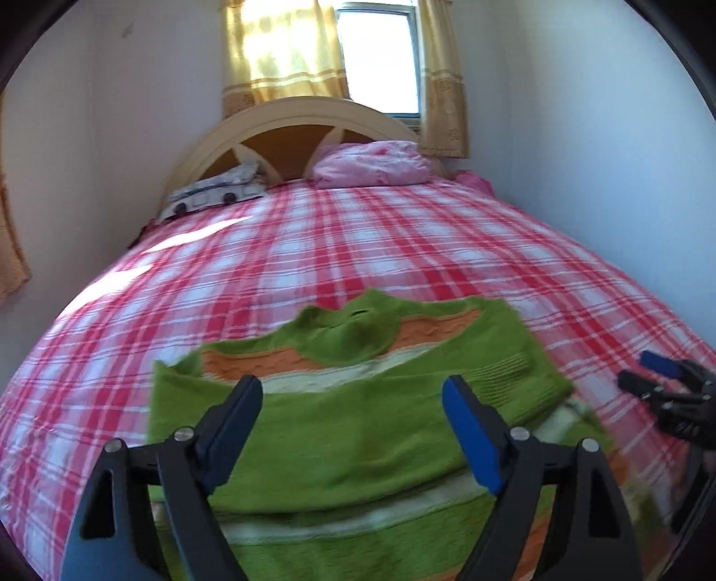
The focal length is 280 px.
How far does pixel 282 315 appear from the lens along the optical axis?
1.225 feet

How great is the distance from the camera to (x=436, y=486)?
0.156 meters

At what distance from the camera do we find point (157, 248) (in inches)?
29.79

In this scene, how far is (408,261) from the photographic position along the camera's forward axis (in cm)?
47.8

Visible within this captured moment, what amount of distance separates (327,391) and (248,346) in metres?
0.125

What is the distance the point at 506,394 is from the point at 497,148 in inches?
82.14

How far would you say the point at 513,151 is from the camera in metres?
1.566

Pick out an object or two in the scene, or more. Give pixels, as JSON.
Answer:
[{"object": "window", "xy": [380, 58]}]

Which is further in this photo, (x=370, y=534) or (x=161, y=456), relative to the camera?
(x=370, y=534)

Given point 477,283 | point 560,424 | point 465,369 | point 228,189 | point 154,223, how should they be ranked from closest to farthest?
1. point 560,424
2. point 465,369
3. point 477,283
4. point 228,189
5. point 154,223

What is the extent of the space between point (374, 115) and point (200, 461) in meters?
1.739

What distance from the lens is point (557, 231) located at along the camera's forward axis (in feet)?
2.110

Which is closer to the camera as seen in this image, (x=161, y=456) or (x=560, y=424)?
(x=161, y=456)

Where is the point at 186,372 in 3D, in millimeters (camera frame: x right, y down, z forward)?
(-192, 80, 275)

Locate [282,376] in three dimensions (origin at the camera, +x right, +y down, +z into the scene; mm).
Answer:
(-70, 75, 275)

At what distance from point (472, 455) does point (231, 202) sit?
55.17 inches

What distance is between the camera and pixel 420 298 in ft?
1.248

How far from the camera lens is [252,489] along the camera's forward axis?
15.6 cm
